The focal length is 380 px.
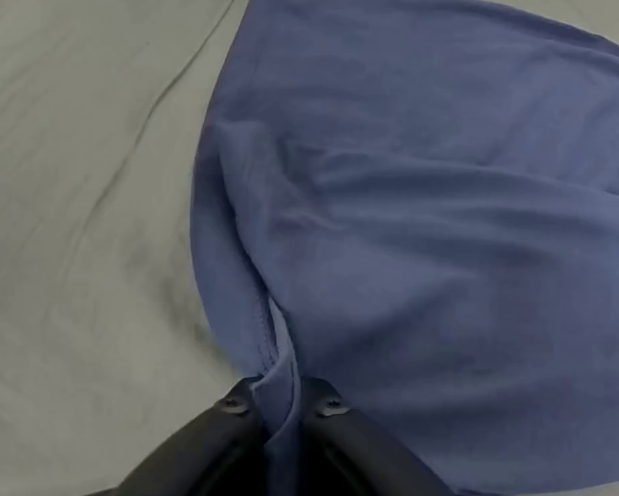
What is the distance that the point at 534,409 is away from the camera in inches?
5.09

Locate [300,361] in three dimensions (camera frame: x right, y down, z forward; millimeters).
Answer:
(-3, 40, 130)

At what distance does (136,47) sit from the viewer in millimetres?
208

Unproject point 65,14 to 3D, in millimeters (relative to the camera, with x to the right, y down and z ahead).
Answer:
(-201, -191, 227)

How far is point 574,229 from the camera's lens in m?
0.16

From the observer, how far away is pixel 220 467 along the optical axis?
0.229ft

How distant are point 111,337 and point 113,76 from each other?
6.27 inches

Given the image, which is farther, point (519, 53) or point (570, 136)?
point (519, 53)

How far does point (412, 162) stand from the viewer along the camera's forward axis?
168 mm

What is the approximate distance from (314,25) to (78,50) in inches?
6.53

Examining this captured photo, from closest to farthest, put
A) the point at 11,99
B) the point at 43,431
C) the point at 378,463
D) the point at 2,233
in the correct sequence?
the point at 378,463, the point at 43,431, the point at 2,233, the point at 11,99

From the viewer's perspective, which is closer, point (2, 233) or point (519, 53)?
point (2, 233)

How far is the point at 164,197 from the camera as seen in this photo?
0.16 m

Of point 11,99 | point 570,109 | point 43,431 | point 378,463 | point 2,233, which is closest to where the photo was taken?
point 378,463

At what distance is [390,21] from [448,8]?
0.06 meters

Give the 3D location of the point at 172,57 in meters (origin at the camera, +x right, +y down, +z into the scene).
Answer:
(-0.084, -0.117, 0.204)

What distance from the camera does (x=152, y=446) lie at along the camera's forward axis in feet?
0.38

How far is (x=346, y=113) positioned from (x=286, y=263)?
9.1cm

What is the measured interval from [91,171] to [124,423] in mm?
120

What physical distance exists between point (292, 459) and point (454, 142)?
0.536 feet

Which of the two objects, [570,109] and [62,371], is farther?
[570,109]

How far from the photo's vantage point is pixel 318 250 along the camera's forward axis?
148 millimetres

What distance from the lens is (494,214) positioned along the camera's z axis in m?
0.16
